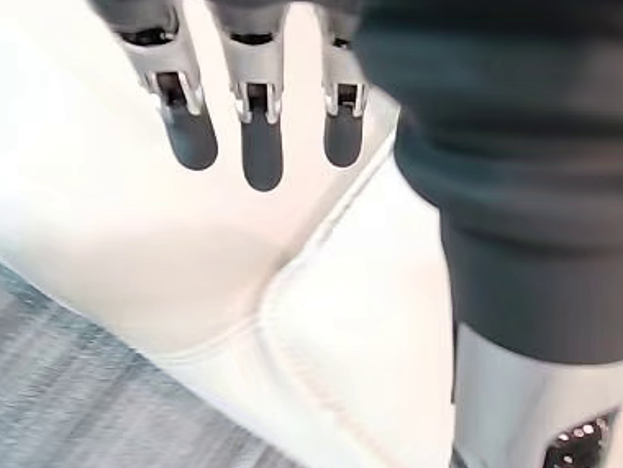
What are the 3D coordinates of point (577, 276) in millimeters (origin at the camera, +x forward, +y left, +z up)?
(57, -32, -5)

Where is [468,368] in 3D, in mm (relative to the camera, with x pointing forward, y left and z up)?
(75, -25, -21)

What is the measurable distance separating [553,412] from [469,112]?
46mm

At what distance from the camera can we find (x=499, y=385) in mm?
71

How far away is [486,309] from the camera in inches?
2.59

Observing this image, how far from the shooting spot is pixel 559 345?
0.06 meters

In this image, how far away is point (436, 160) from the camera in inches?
2.44

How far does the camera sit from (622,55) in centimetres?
4.7

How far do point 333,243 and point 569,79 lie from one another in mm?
219

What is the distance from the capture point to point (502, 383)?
70mm

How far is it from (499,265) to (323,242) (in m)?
0.21

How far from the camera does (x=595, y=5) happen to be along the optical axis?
0.05 m

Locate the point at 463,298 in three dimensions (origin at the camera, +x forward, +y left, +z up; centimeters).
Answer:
(6.9, -2.2, -0.9)

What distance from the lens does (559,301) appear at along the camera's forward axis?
2.32 inches

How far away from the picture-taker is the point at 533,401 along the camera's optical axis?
6.9 centimetres

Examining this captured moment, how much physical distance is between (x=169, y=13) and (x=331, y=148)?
3.04 inches
